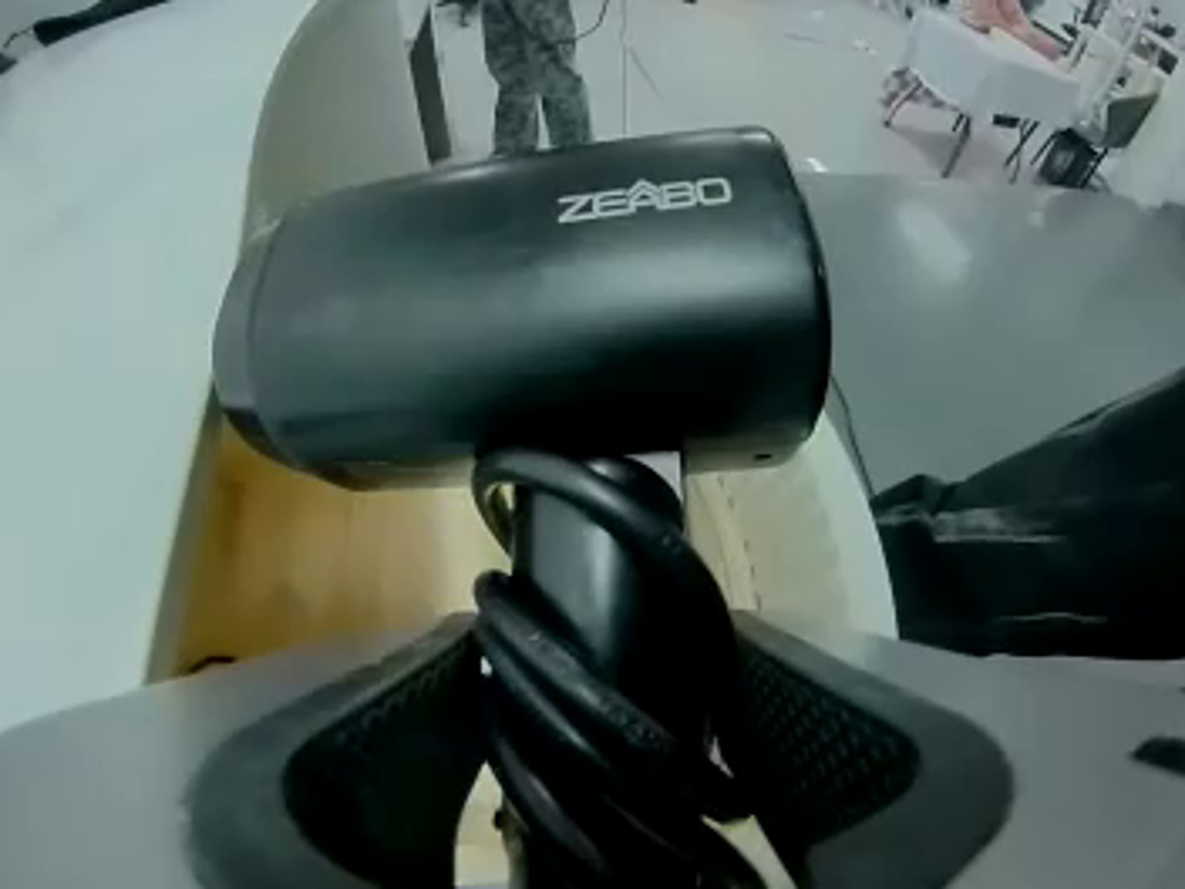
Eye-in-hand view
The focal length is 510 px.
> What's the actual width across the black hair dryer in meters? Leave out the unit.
0.062
